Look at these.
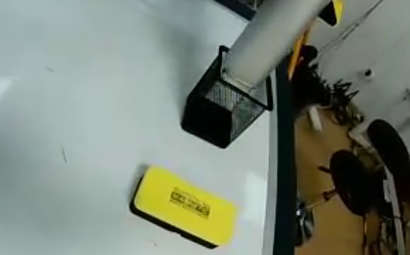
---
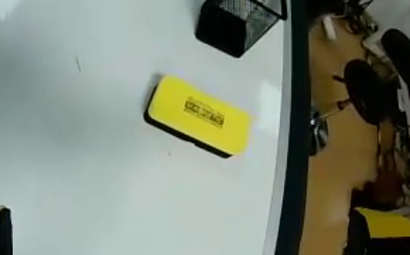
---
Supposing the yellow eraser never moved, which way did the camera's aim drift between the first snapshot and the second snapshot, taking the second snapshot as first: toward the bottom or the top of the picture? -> the top
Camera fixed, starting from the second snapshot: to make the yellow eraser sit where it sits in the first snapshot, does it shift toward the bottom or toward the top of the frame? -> toward the bottom
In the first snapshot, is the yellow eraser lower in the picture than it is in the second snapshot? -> yes
